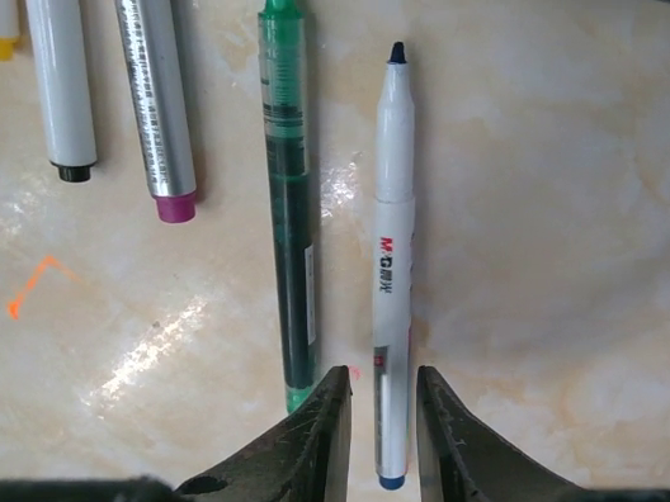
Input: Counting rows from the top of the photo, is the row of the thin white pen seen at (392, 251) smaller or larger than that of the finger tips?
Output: smaller
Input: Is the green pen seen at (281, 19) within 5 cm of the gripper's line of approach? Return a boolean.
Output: false
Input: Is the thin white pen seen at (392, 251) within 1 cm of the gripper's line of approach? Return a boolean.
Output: false
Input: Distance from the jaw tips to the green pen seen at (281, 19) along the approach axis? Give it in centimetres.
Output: about 3.0 cm
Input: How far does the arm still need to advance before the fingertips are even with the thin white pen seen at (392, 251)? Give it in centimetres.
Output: about 1.6 cm
